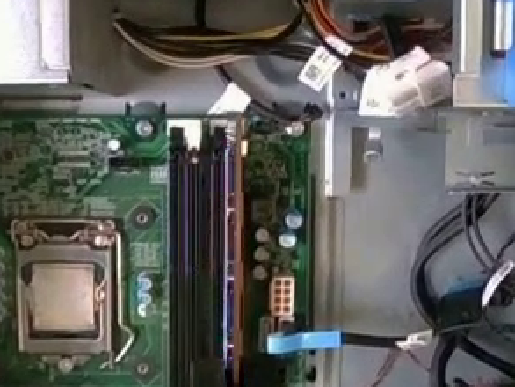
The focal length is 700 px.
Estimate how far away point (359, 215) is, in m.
0.356
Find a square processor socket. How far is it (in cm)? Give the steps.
Pixel: (69, 261)
Edge pixels: (65, 220), (65, 354)
Size in the image = 354 − 220 = 134 px
Physical size ≈ 6.6 cm
Distance from the camera = focal length × physical size ÷ size in the image = 700 × 6.6 ÷ 134 = 34.5 cm
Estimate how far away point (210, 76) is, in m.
0.342
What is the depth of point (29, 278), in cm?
33.7
